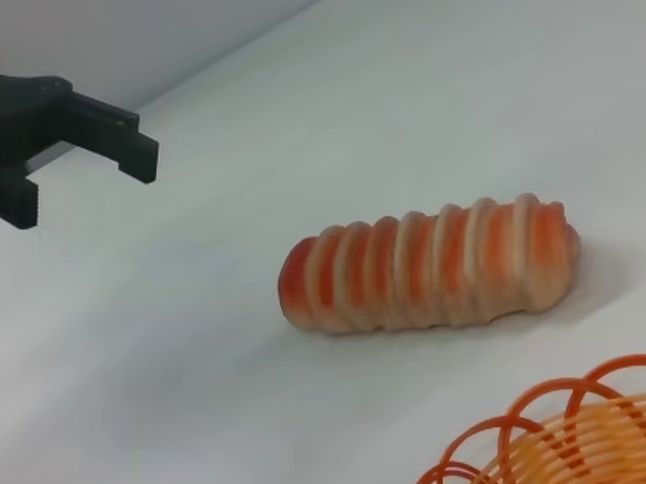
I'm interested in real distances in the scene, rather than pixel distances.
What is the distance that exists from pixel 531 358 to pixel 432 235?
75 mm

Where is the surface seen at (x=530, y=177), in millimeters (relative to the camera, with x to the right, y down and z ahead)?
(113, -36, 556)

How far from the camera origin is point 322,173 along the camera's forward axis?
2.197ft

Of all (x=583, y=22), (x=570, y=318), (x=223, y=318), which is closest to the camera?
(x=570, y=318)

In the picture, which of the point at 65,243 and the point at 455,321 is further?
the point at 65,243

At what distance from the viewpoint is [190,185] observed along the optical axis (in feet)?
2.441

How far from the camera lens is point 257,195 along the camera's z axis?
682 mm

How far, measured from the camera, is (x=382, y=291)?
473 millimetres

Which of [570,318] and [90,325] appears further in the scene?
[90,325]

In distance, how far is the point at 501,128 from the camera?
24.26 inches

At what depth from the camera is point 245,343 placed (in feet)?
1.761

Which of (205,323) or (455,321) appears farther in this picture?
(205,323)

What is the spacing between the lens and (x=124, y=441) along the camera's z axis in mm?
508

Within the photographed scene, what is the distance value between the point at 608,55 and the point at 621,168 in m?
0.139

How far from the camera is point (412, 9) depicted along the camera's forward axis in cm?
86.1

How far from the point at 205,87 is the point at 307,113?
189 mm

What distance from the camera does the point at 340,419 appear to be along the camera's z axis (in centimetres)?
45.3

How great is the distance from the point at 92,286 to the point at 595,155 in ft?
1.093

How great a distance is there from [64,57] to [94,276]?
0.308 meters

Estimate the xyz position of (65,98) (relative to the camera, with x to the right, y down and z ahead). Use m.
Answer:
(-0.105, -0.058, 0.406)

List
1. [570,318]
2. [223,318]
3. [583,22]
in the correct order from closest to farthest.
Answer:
[570,318]
[223,318]
[583,22]

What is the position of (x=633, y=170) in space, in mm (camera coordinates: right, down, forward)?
(157, -37, 520)

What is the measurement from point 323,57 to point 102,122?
1.533 ft
